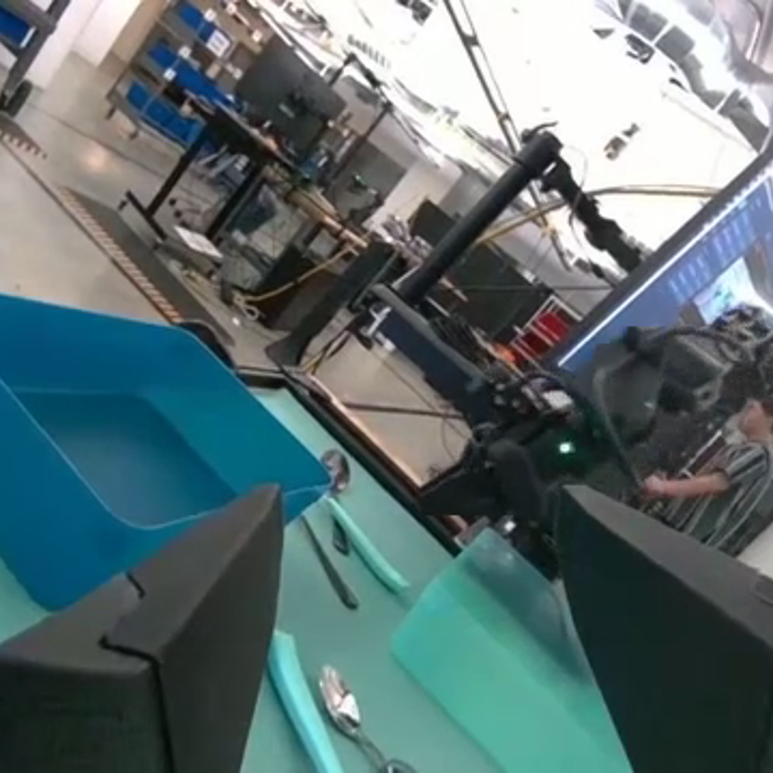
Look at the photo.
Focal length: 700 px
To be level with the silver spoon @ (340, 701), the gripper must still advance 232 millimetres.
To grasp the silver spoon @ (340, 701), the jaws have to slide left.
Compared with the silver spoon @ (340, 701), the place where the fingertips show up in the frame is higher.
